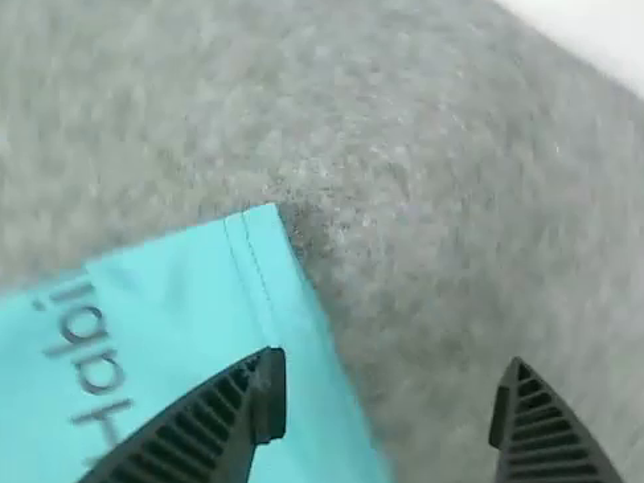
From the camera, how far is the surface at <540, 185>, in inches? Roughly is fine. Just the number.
10
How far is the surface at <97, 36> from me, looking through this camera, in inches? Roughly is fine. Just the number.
8
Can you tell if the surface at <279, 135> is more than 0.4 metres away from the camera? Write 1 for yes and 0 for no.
0
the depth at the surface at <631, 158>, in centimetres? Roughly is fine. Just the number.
27
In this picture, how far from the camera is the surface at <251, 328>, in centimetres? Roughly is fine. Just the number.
20
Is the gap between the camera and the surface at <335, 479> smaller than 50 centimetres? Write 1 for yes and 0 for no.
1
